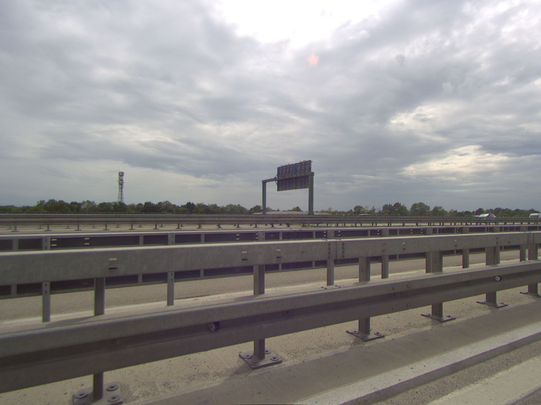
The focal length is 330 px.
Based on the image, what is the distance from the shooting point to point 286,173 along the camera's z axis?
180ft

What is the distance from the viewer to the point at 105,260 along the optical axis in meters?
8.92

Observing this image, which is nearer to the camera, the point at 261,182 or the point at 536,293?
the point at 536,293

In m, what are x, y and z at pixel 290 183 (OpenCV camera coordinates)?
(3.26, -2.98, 54.81)

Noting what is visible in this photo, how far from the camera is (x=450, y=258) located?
1014 centimetres

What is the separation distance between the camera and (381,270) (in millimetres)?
6210

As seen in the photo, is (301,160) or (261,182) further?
(261,182)

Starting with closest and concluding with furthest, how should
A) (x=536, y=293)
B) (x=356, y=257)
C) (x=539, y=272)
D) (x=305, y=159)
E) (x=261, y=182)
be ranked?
(x=356, y=257)
(x=539, y=272)
(x=536, y=293)
(x=305, y=159)
(x=261, y=182)

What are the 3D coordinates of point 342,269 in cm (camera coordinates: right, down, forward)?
(180, 160, 827)

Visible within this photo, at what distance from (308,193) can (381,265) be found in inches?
1710

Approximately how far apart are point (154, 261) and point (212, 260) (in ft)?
4.96

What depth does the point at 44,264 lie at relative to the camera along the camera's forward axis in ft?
27.2

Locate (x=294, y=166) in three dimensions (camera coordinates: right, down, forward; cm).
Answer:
(398, -561, 5419)

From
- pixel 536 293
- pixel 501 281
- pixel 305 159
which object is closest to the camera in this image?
pixel 501 281

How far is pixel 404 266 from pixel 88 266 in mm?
7930

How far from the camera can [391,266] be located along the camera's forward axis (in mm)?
8708

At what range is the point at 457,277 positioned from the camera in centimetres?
392

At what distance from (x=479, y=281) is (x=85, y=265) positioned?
26.8ft

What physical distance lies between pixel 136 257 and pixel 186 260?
1.61 metres

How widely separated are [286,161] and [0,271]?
1967 inches

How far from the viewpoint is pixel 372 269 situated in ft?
27.1

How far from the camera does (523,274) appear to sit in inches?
187

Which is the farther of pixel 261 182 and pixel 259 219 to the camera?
pixel 261 182
